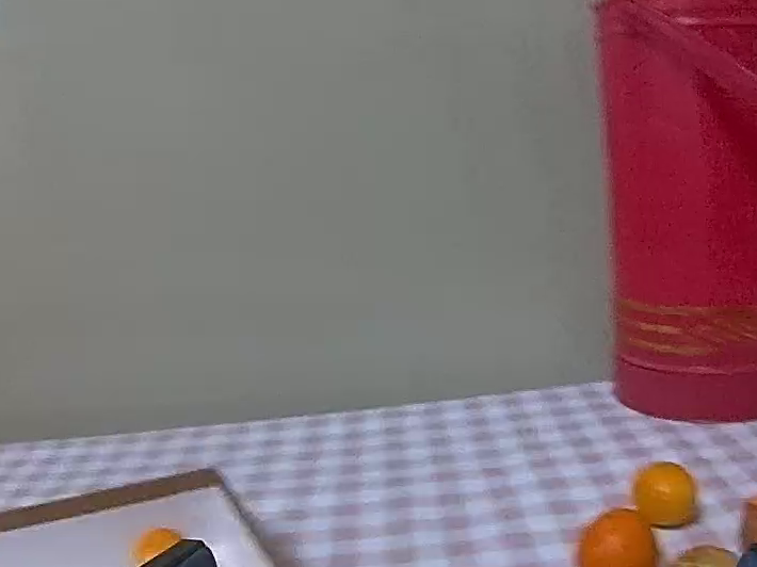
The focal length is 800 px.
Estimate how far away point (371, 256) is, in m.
0.630
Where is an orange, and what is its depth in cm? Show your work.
Pixel: (616, 546)
Edge pixels: (577, 551), (657, 551)
Apparent size = 657 - 577 = 80 px
Actual size: about 3.5 cm
Distance from the camera = focal length * actual size / apparent size = 800 * 3.5 / 80 = 35.0 cm
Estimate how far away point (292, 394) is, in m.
0.651
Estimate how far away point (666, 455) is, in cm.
48.3
